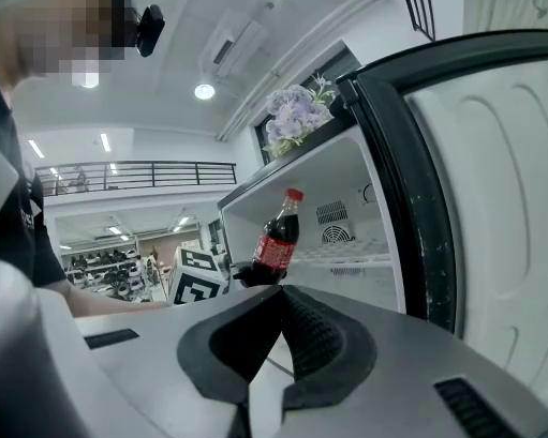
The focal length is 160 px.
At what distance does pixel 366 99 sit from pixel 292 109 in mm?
114

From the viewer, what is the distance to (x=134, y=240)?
3.59 metres

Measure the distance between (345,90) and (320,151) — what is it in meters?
0.09

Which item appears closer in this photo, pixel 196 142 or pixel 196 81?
pixel 196 81

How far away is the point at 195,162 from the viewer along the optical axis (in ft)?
13.94

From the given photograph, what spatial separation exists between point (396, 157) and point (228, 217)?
0.41 m

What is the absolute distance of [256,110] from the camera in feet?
13.00

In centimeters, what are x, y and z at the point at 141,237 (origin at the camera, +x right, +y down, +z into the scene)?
(-369.7, 56.2, 384.1)

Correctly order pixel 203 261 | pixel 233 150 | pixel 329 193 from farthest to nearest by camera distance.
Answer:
1. pixel 233 150
2. pixel 329 193
3. pixel 203 261

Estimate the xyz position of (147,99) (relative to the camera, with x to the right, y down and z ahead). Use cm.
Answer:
(-318.4, -287.6, 280.8)

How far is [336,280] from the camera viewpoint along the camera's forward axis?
0.43 m

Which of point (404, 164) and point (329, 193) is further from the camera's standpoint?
point (329, 193)

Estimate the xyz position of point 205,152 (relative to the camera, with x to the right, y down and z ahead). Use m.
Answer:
(-2.119, -2.003, 4.520)

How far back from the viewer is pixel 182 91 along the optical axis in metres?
3.04

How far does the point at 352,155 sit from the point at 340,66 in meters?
4.11

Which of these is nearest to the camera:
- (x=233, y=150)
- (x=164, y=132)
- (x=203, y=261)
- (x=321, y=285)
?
(x=203, y=261)

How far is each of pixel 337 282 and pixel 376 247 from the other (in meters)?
0.23

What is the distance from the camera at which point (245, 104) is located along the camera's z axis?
3745 millimetres

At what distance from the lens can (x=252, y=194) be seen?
1.057 ft

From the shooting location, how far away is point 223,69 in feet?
9.17

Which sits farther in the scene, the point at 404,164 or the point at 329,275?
the point at 329,275

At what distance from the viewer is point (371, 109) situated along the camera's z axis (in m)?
0.09

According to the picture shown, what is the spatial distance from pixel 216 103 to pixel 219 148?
142.0 centimetres
